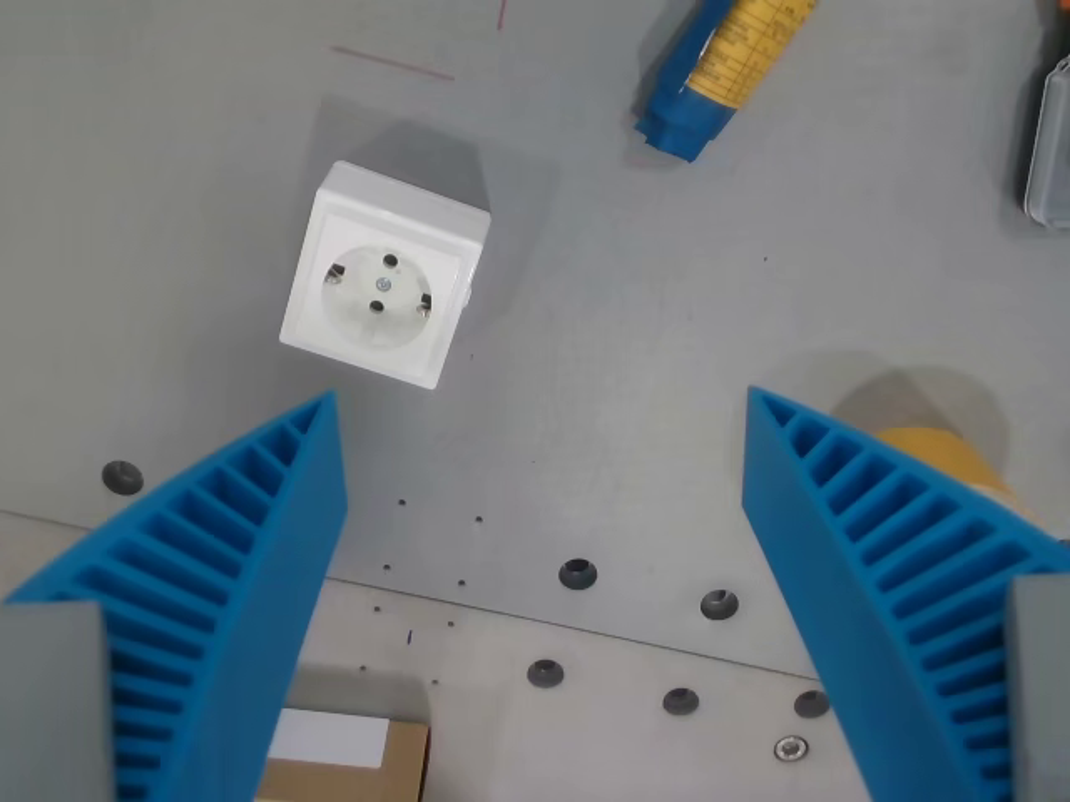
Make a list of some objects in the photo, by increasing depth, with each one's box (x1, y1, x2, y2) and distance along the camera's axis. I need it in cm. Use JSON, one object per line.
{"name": "blue and yellow bottle", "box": [637, 0, 818, 160], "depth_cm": 34.3}
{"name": "white power socket", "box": [279, 162, 490, 389], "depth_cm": 38.2}
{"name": "orange cylindrical object", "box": [878, 428, 1032, 518], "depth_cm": 42.4}
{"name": "cardboard box", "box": [256, 708, 428, 802], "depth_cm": 49.1}

